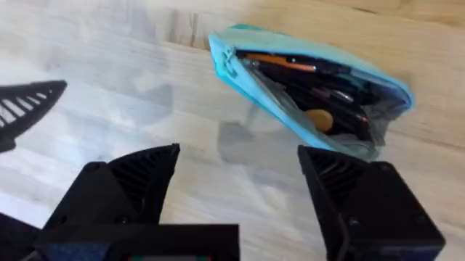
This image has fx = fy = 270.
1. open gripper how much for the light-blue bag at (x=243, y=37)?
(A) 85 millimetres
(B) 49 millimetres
(A) 85 millimetres
